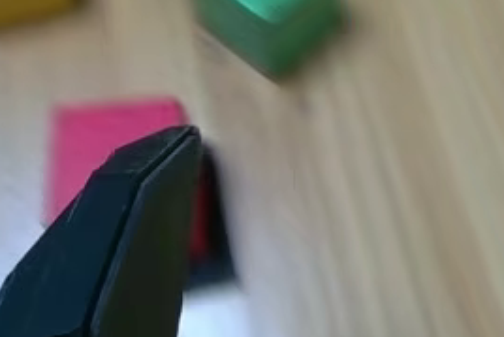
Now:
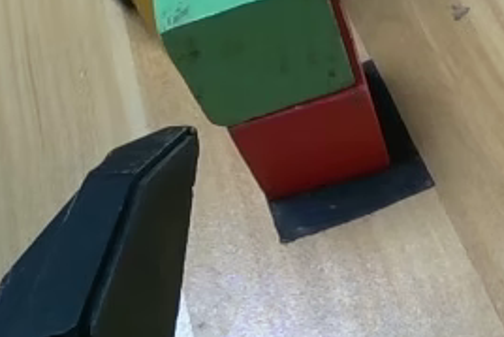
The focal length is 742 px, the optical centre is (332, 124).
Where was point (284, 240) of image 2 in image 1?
hidden
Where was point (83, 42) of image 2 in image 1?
out of view
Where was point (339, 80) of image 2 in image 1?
hidden
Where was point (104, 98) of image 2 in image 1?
out of view
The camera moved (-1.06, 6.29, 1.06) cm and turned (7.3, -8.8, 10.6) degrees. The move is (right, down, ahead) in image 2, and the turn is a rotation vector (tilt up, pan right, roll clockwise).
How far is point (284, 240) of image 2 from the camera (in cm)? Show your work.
In image 1: hidden, so can't triangulate
Depth ~ 22.0 cm
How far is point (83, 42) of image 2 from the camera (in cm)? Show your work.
In image 1: out of view, so can't triangulate
Depth ~ 28.7 cm
